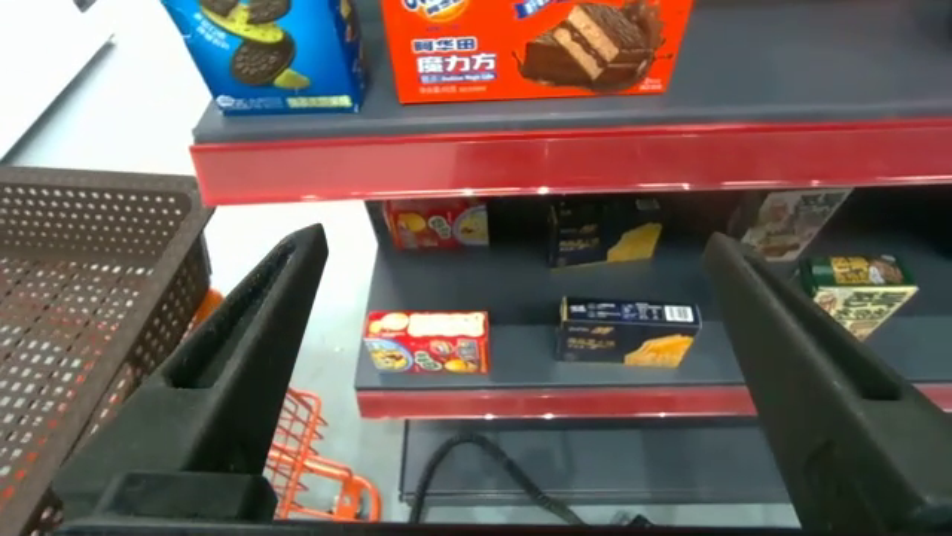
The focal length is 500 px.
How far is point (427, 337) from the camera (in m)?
0.602
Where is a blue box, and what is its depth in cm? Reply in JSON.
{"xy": [275, 51], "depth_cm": 28.5}
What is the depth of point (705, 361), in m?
0.675
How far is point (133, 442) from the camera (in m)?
0.073
